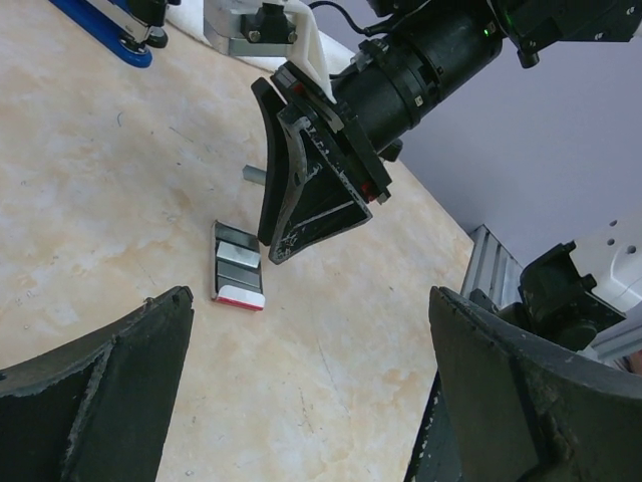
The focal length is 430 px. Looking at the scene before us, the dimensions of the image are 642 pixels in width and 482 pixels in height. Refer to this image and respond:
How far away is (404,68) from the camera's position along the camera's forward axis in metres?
0.260

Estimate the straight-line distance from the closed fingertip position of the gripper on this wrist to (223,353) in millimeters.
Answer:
162

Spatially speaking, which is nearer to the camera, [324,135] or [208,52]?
[324,135]

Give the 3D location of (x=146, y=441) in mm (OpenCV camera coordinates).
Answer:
(-44, 50, 107)

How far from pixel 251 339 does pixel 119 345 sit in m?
0.224

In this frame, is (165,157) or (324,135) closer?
(324,135)

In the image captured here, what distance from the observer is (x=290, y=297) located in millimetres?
361

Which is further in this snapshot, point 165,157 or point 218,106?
point 218,106

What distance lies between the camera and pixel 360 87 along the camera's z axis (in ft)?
0.866

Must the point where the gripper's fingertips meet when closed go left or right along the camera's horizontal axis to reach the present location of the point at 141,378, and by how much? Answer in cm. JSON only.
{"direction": "left", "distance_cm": 3.9}

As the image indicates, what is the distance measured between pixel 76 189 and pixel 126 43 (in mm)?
184

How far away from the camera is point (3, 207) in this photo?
0.247 m

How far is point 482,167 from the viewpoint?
2.407 ft

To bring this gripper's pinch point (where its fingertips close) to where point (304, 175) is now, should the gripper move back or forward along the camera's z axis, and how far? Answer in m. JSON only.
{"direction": "forward", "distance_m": 0.113}

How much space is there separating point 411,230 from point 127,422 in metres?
0.514

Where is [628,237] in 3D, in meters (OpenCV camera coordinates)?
(0.271, -0.003, 0.387)

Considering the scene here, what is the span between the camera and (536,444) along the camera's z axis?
8.0 cm

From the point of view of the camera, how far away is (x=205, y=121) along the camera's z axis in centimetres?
42.2

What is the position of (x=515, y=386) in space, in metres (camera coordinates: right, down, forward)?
(0.039, 0.029, 0.088)

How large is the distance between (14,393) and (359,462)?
0.967 ft

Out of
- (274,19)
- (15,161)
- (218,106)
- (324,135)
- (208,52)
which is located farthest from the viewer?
(208,52)

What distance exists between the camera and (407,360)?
0.416 metres

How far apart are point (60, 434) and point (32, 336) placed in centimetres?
18.6

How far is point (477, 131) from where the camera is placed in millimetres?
714

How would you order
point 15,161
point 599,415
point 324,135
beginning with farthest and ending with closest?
point 15,161 → point 324,135 → point 599,415

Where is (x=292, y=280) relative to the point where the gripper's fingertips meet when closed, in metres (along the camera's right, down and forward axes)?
(-0.021, 0.015, 0.225)

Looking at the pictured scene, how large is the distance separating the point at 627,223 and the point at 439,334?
35.2 centimetres
